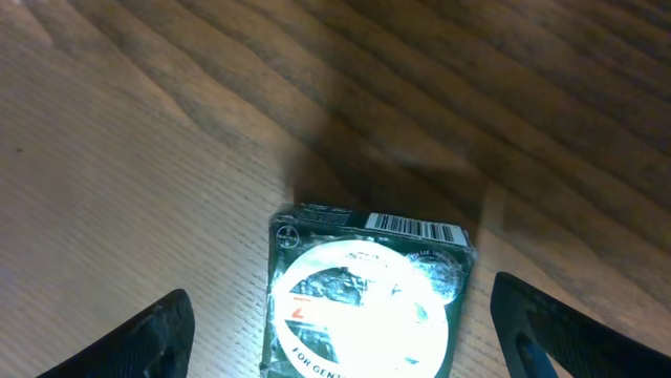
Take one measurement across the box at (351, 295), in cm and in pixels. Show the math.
Actual span ≈ 6.1 cm
Edges: (268, 289), (461, 303)
Apparent span = √((461 - 268)² + (303 - 289)²) = 194 px
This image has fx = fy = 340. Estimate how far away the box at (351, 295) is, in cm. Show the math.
Depth = focal length × actual span / apparent span = 340 × 6.1 / 194 = 10.7 cm
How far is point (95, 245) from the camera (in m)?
0.161
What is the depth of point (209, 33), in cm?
12.8
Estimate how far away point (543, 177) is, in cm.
10.9
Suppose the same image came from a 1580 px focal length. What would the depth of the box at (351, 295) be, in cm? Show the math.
Depth = focal length × actual span / apparent span = 1580 × 6.1 / 194 = 49.7 cm
